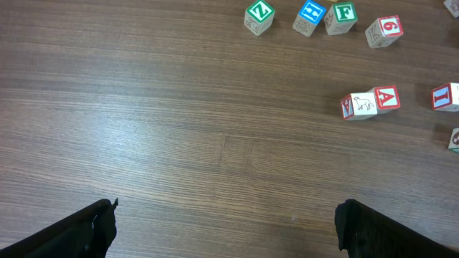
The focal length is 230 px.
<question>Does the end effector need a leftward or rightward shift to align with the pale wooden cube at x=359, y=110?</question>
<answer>Right, I think.</answer>
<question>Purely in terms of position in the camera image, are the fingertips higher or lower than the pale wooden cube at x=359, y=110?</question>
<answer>The fingertips are lower in the camera image.</answer>
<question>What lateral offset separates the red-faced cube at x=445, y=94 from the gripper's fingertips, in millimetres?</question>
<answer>Best guess: 280mm right.</answer>
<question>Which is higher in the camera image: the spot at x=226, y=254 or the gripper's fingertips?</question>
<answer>In the camera image, the gripper's fingertips appear higher than the spot at x=226, y=254.</answer>
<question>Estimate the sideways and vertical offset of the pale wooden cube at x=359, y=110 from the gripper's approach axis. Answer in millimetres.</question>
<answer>Move 161mm right and 33mm down.</answer>
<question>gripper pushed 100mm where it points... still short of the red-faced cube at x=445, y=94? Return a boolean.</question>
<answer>True</answer>
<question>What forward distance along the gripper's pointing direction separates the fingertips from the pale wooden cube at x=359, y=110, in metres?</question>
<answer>Around 0.200m forward.</answer>
